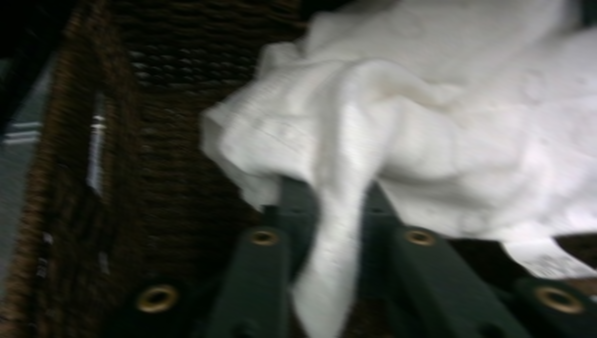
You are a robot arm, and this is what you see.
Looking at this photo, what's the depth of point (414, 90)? 9.9 cm.
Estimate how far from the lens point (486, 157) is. 9.8 cm.
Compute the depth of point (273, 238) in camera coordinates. 7.1 cm.
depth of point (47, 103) 11.9 cm.
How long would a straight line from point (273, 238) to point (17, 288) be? 7.3 cm.
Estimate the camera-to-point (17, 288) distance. 8.2 cm.
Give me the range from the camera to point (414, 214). 11.0 cm.
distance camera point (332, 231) 8.1 cm.
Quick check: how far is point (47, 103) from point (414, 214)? 14.7 cm.
